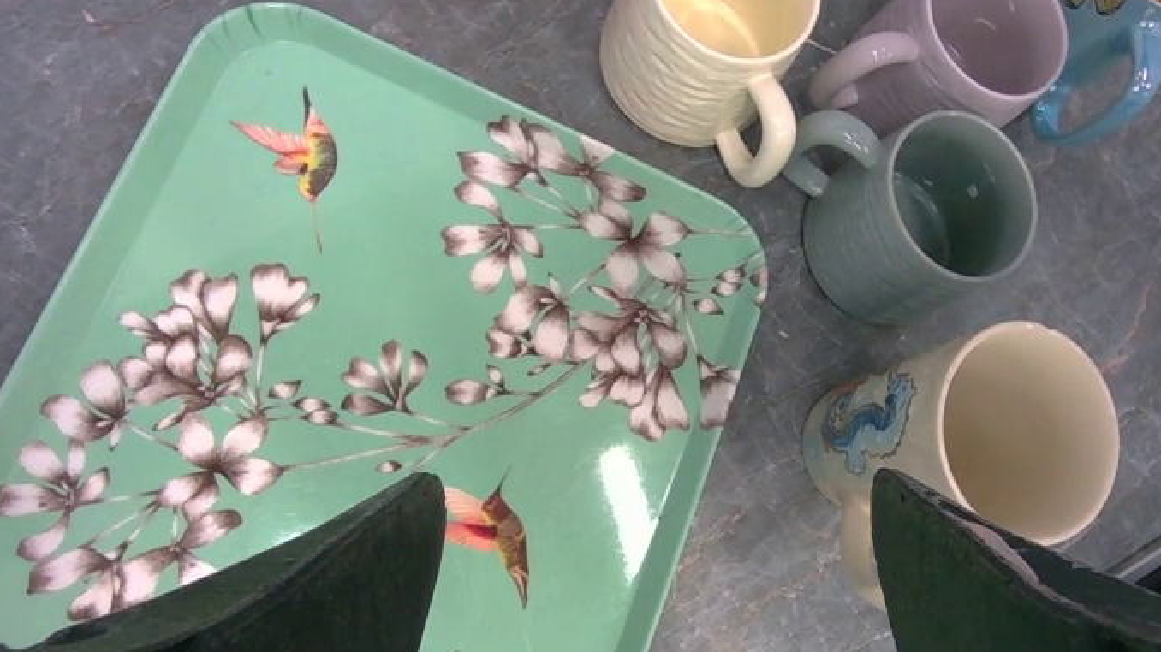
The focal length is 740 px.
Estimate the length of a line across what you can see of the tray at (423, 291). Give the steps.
True size ≈ 30.6 cm
Opposite edges: (48, 306), (687, 523)
Apparent size = √((687 − 48)² + (523 − 306)²) = 675 px
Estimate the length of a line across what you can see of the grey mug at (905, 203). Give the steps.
True size ≈ 12.0 cm
Opposite edges: (803, 232), (1027, 169)
Apparent size = √((1027 − 803)² + (232 − 169)²) = 233 px
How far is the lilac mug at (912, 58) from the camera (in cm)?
41.7
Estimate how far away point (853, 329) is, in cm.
44.4
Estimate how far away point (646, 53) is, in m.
0.364
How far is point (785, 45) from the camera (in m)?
0.380
